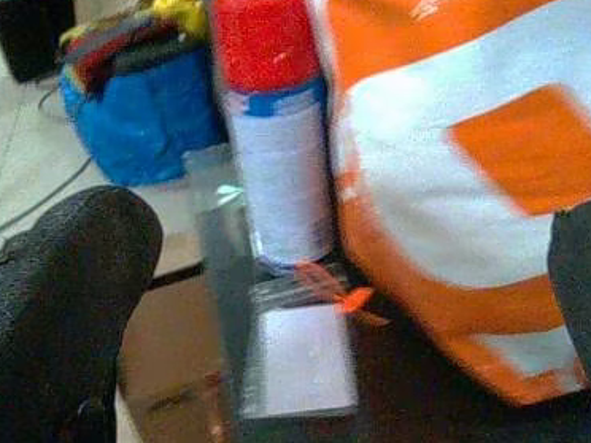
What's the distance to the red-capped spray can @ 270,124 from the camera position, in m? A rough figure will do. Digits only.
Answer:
0.38
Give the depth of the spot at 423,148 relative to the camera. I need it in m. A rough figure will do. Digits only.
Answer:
0.28
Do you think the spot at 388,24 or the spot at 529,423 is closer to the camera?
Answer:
spot at 388,24
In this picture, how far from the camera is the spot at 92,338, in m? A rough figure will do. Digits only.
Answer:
0.08
